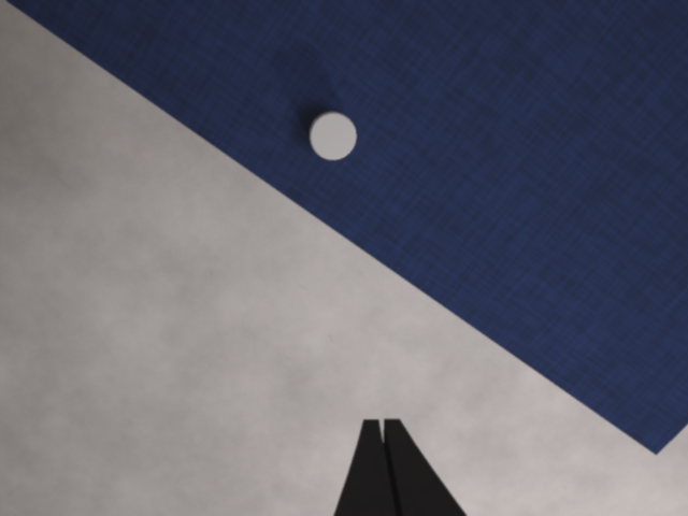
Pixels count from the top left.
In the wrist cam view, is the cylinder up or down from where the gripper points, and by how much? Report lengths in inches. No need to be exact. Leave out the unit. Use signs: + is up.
+1

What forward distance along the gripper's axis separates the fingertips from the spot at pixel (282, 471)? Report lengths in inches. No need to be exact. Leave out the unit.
9

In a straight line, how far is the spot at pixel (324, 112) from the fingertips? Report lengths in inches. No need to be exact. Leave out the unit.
9

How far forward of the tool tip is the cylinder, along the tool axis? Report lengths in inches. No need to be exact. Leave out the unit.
8

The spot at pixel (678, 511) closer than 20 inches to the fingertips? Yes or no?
yes

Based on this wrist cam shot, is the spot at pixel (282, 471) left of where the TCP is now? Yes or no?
yes

